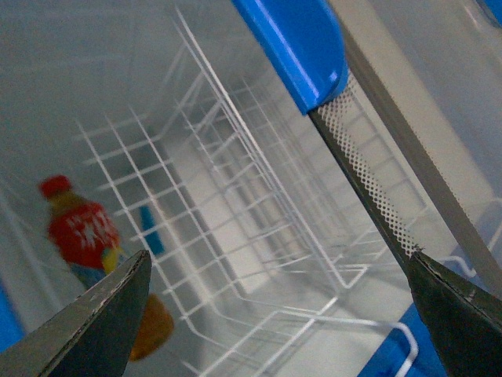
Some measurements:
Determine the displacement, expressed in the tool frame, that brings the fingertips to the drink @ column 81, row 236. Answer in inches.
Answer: Measured from the fingertips in the tool frame, the drink @ column 81, row 236 lies 7.6 inches left, 5.5 inches down and 7.5 inches forward.
